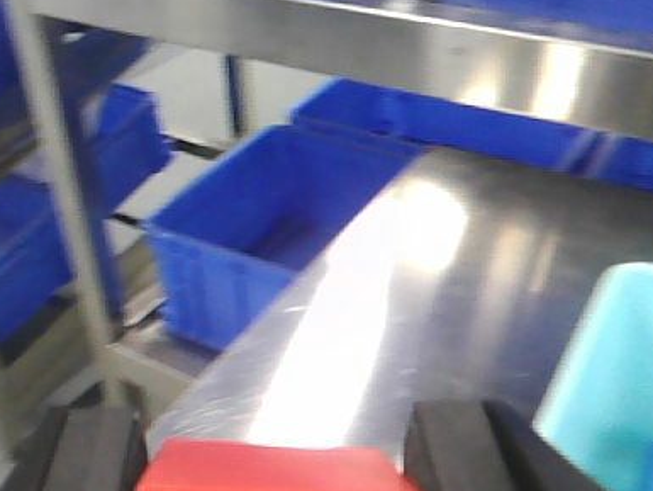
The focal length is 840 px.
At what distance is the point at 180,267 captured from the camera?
1023 millimetres

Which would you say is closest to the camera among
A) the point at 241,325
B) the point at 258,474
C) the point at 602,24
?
the point at 258,474

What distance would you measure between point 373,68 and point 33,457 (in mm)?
577

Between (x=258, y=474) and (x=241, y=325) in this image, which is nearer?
(x=258, y=474)

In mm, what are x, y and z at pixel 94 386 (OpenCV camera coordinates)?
(-426, 259, 1522)

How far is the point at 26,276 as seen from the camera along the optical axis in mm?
1383

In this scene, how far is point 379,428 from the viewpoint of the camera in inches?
16.91

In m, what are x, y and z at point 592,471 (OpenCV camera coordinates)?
(0.116, 0.099, 0.379)

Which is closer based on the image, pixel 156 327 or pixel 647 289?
pixel 647 289

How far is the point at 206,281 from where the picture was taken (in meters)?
1.01

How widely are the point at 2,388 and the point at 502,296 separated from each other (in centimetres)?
102.2

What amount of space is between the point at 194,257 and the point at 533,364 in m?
0.60

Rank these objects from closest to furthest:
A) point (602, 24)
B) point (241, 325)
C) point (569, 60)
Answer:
point (569, 60)
point (602, 24)
point (241, 325)

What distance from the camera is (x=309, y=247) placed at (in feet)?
4.02

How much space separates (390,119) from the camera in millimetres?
1513

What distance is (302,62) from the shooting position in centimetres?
67.6

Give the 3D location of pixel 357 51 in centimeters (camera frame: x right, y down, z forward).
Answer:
(2.4, -14.9, 64.8)

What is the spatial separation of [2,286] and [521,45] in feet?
3.36

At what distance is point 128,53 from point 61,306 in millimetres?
488

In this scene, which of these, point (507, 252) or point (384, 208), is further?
point (384, 208)

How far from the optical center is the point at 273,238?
4.064 feet

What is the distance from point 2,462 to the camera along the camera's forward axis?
1386 mm

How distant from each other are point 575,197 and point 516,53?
10.8 cm
